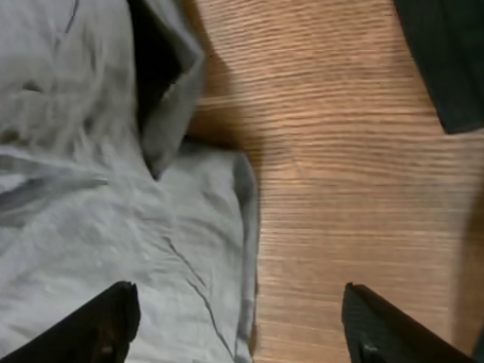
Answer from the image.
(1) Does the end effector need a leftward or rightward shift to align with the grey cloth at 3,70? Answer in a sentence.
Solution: To line up with the grey cloth at 3,70, the gripper must shift left.
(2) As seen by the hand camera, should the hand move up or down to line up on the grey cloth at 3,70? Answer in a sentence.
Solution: Pointing the TCP at the grey cloth at 3,70 means moving it in the image up.
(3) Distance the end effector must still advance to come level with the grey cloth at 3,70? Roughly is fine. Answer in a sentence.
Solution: The along-axis distance from the fingertips to the grey cloth at 3,70 works out to 13 centimeters.
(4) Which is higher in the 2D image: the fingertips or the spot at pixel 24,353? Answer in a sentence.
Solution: In the 2D image, the fingertips appear higher than the spot at pixel 24,353.
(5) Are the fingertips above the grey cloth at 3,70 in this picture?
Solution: No.
